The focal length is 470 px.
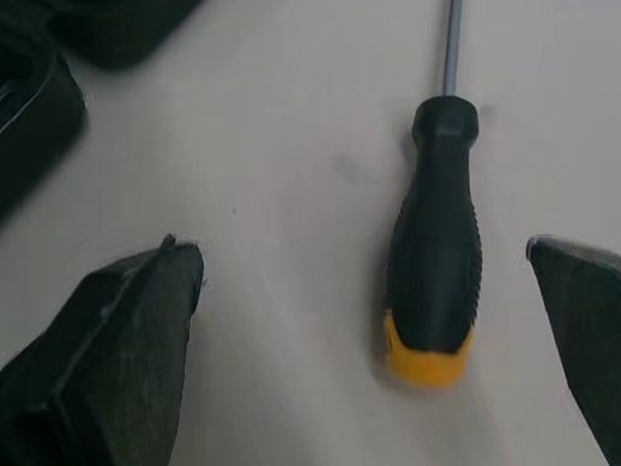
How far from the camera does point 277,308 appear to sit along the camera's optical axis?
133 millimetres

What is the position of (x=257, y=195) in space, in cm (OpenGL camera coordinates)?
(-1.6, 1.1, -14.6)

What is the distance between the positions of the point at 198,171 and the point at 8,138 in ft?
0.166

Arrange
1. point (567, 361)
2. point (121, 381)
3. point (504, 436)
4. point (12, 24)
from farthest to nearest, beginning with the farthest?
1. point (12, 24)
2. point (504, 436)
3. point (567, 361)
4. point (121, 381)

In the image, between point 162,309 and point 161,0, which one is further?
point 161,0

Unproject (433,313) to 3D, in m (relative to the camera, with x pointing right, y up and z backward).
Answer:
(0.029, -0.019, -0.112)

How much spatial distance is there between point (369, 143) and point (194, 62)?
68 mm

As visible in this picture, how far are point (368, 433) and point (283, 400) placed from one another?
0.023m

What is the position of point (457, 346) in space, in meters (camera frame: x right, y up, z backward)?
(0.035, -0.027, -0.111)

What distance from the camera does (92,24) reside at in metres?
0.140

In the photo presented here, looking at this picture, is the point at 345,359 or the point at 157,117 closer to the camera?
the point at 345,359

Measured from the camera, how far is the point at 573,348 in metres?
0.081

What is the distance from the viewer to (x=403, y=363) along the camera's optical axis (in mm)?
115

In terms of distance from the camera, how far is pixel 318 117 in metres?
0.157

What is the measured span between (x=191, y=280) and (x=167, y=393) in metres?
0.025

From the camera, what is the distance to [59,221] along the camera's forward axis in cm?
14.4

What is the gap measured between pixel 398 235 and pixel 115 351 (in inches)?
3.32

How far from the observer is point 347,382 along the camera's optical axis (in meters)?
0.125

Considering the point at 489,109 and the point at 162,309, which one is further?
the point at 489,109

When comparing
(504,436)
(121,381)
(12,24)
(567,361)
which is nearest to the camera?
(121,381)

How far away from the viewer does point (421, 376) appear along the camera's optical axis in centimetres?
11.3

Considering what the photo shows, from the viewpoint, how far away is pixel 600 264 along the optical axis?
7.2 centimetres

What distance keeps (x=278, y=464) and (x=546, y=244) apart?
0.266 ft
